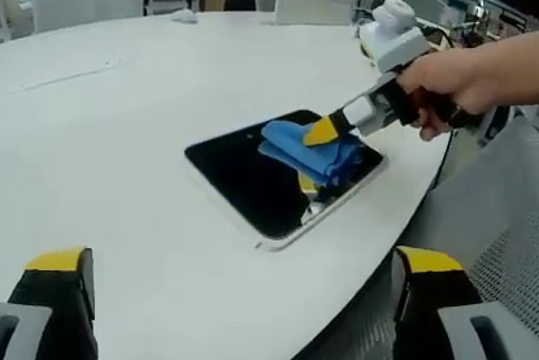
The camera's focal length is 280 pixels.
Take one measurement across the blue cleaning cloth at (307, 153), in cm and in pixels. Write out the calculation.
Real size ≈ 12.1 cm
Opposite edges: (264, 143), (354, 164)
Apparent size = √((354 − 264)² + (164 − 143)²) = 92 px
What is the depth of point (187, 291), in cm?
19.8
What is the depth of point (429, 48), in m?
0.239
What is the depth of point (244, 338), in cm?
16.8
